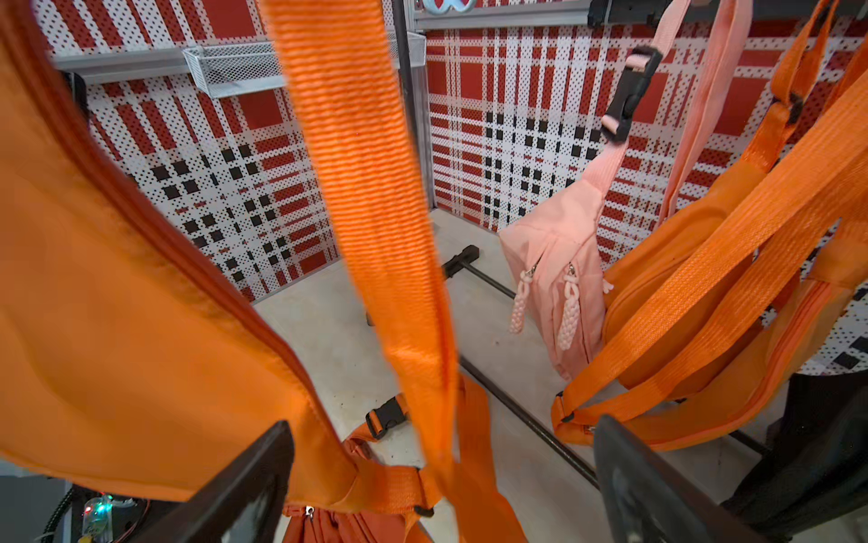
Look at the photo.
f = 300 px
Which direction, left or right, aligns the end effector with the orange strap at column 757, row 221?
right
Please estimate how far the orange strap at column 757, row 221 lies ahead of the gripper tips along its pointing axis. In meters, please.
approximately 0.133 m
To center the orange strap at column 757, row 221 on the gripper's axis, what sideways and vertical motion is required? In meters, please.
right 0.212 m, up 0.023 m
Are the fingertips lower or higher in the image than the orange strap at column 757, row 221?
lower
